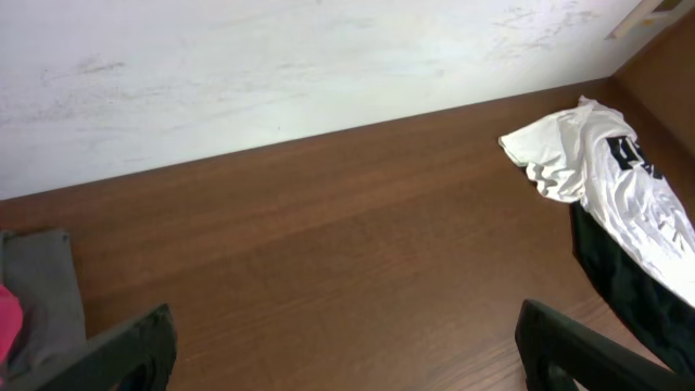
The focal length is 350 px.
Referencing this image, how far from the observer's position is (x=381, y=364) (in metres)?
0.414

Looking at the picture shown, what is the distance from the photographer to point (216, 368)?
14.65 inches

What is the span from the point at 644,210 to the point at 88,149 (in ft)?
2.791

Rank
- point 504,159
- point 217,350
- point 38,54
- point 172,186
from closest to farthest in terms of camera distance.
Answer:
1. point 38,54
2. point 217,350
3. point 172,186
4. point 504,159

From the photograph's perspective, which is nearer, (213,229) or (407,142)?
(213,229)

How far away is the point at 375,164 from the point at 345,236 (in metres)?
0.139

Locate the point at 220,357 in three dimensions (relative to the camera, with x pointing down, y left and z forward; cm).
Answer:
(17.5, 13.8, 37.8)

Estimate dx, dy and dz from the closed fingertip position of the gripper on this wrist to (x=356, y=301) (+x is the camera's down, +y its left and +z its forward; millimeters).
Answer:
(99, -11, 350)

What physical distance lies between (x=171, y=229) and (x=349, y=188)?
24.6 centimetres

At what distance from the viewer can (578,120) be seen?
0.729 metres

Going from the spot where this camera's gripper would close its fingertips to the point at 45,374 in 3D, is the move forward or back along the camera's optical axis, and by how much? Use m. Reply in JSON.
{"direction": "back", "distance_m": 0.035}

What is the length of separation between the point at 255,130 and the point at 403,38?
23.6 cm

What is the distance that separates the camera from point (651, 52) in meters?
0.837

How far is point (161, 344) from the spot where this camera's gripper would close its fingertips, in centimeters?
4.7

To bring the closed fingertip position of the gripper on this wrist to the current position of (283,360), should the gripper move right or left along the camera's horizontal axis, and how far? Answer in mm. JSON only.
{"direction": "left", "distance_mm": 72}

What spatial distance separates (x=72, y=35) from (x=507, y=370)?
0.582 metres

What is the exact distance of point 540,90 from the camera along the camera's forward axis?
789 mm

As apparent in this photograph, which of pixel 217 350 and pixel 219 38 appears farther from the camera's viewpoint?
pixel 217 350

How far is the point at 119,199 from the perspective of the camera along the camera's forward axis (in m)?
0.439

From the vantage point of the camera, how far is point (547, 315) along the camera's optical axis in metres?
0.082

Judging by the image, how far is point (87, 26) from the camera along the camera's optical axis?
290mm

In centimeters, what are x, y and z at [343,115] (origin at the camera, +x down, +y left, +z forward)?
(-12.6, 0.8, 55.4)

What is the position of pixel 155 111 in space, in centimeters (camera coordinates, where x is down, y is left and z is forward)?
(-9.6, 21.7, 39.4)

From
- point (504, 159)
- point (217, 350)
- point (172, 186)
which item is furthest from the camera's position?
point (504, 159)

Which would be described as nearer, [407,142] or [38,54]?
[38,54]

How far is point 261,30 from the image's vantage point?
0.362m

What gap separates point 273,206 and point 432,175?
0.872 ft
